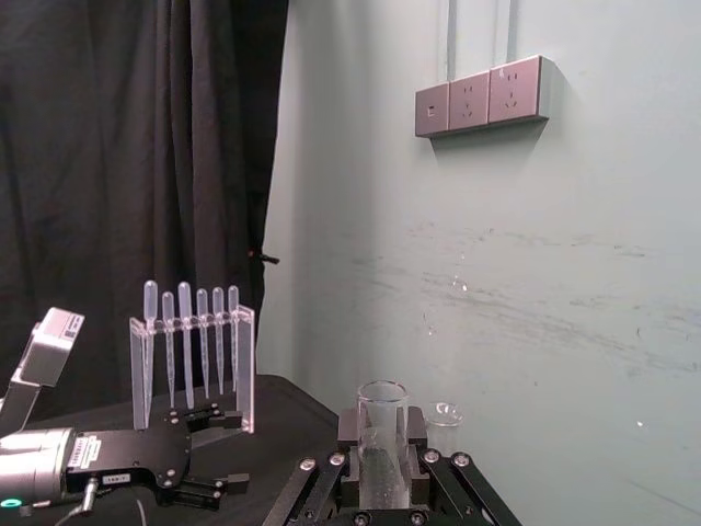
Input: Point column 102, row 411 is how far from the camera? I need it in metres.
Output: ~0.69m
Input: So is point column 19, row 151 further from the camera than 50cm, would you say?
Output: yep
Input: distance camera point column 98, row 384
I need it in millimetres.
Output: ~1132mm
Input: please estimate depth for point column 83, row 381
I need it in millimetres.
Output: ~1116mm
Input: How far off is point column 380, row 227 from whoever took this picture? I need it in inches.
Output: ~40in
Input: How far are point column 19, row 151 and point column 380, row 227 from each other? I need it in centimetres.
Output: ~85cm
